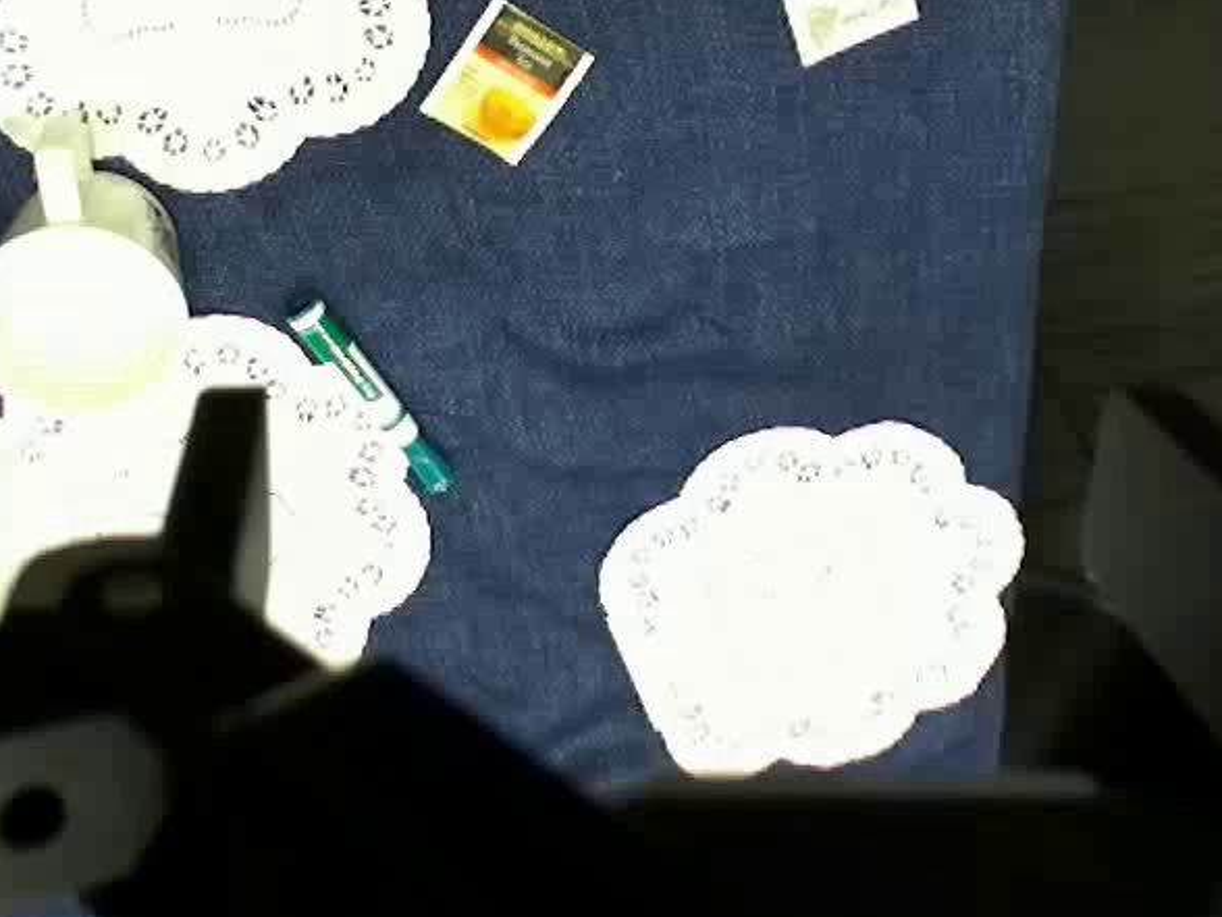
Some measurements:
the white cup near (77, 315) aperture needed: 8.5 centimeters
the white cup near (77, 315) compared to the marker, nearer: the white cup
